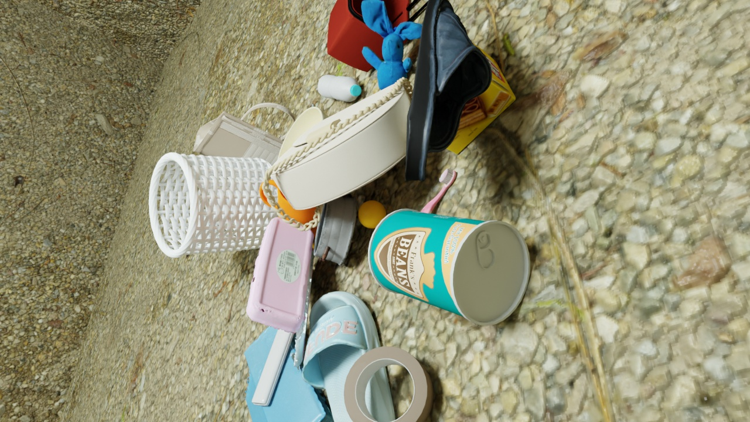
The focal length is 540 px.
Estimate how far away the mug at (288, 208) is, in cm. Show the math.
Edges: (259, 192), (316, 228)
True size ≈ 11.0 cm
Apparent size = √((316 − 259)² + (228 − 192)²) = 67 px
Distance from the camera = focal length × true size ÷ apparent size = 540 × 11.0 ÷ 67 = 88.7 cm
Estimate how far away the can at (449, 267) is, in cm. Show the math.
Edges: (371, 234), (527, 285)
True size ≈ 17.2 cm
Apparent size = √((527 − 371)² + (285 − 234)²) = 164 px
Distance from the camera = focal length × true size ÷ apparent size = 540 × 17.2 ÷ 164 = 56.6 cm
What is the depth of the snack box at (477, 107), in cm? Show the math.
Edges: (490, 55), (456, 153)
True size ≈ 12.9 cm
Apparent size = √((490 − 456)² + (153 − 55)²) = 104 px
Distance from the camera = focal length × true size ÷ apparent size = 540 × 12.9 ÷ 104 = 67.0 cm
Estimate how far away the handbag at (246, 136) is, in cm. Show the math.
Edges: (197, 130), (282, 141)
True size ≈ 17.3 cm
Apparent size = √((282 − 197)² + (141 − 130)²) = 86 px
Distance from the camera = focal length × true size ÷ apparent size = 540 × 17.3 ÷ 86 = 108.6 cm
